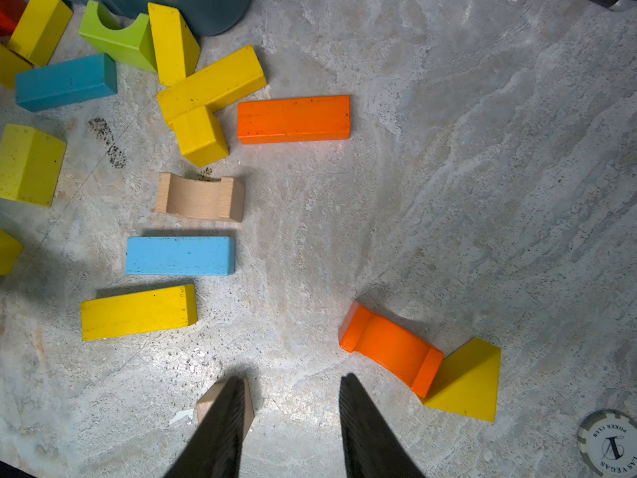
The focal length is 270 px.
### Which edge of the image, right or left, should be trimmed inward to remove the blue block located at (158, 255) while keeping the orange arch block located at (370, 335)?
left

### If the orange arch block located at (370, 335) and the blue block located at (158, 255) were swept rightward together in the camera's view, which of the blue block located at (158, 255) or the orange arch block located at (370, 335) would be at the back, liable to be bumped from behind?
the blue block

